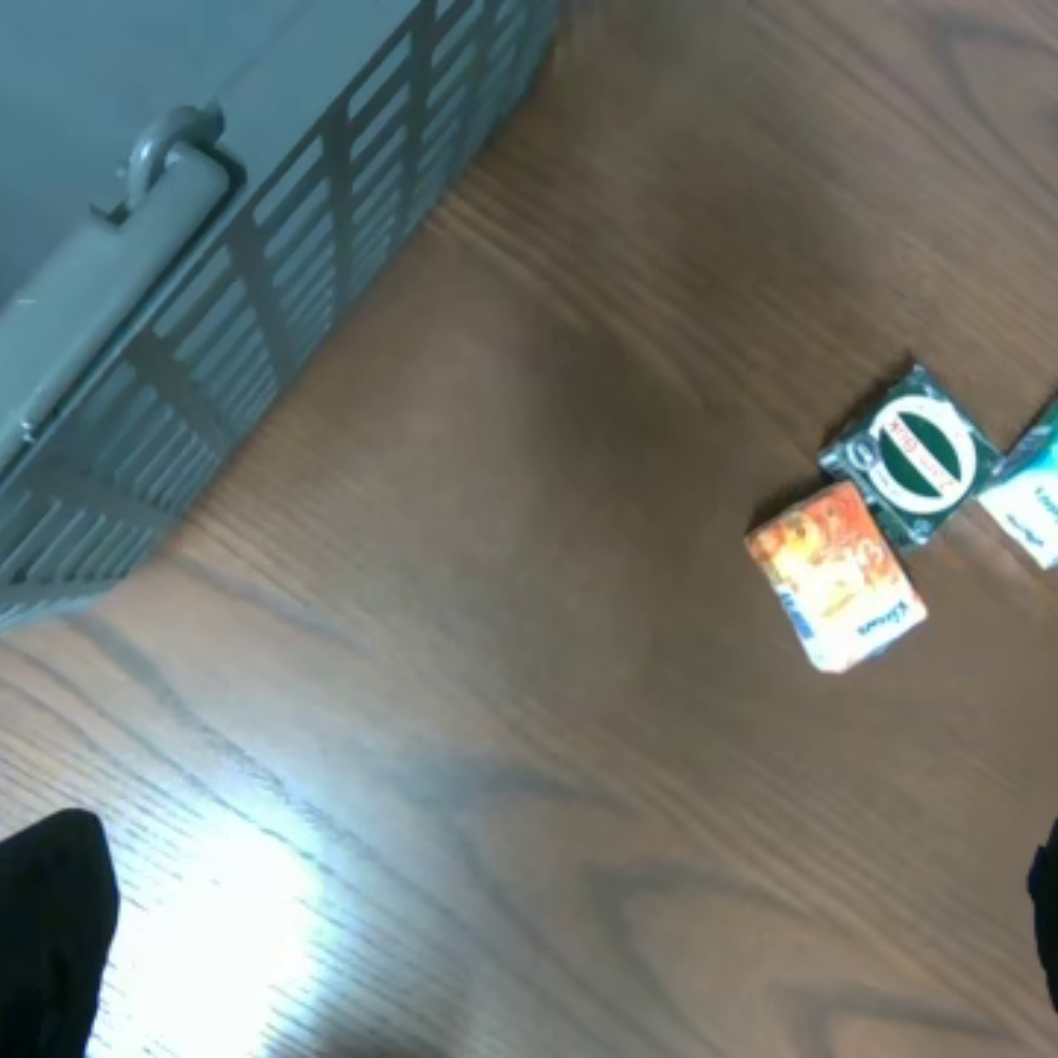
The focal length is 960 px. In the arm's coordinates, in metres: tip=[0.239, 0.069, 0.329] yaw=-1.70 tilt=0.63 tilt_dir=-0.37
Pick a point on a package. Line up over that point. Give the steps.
Package: at (824, 553)
Where the gripper would land: (432, 716)
Gap right in the picture ≈ 0.171 m
Gap up in the picture ≈ 0.074 m
Picture right, in the arm's axes = (cos(yaw), sin(yaw)) = (cos(-1.70), sin(-1.70)) = (-0.129, -0.992)
Picture up, in the arm's axes = (-sin(yaw), cos(yaw)) = (0.992, -0.129)
Move = gap right × picture right + gap up × picture up = 0.171 × (-0.129, -0.992) + 0.074 × (0.992, -0.129) = (0.051, -0.179) m
Target = tip + move = (0.239, 0.069) + (0.051, -0.179) = (0.290, -0.110) m
Distance to move = √(0.051² + (-0.179)²) = 0.186 m
Lined up to begin with (within 0.02 m)? 0.186 ≥ 0.02, so no
